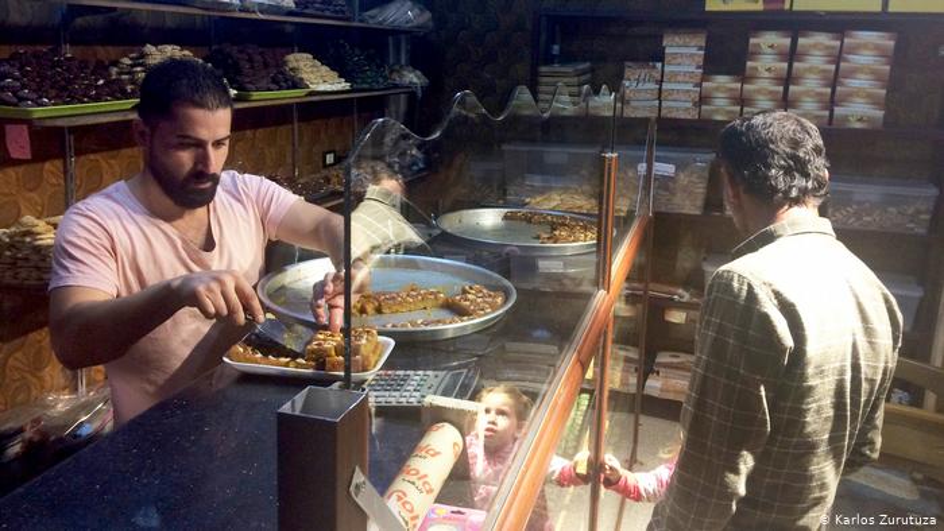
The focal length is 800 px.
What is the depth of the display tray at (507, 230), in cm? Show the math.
Edges: (440, 228), (594, 239)
True span ≈ 32.4 cm
Apparent span = √((594 - 440)² + (239 - 228)²) = 154 px
Depth = focal length × true span / apparent span = 800 × 32.4 / 154 = 168.3 cm
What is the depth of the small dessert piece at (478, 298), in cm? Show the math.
Edges: (444, 301), (505, 301)
True span ≈ 9.6 cm
Apparent span = 505 - 444 = 61 px
Depth = focal length × true span / apparent span = 800 × 9.6 / 61 = 125.9 cm
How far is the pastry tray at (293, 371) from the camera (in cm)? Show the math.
Edges: (222, 360), (395, 341)
True span ≈ 25.8 cm
Apparent span = √((395 - 222)² + (360 - 341)²) = 174 px
Depth = focal length × true span / apparent span = 800 × 25.8 / 174 = 118.6 cm
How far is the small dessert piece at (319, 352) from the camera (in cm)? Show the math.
Edges: (305, 351), (336, 351)
True span ≈ 4.6 cm
Apparent span = 336 - 305 = 31 px
Depth = focal length × true span / apparent span = 800 × 4.6 / 31 = 118.7 cm
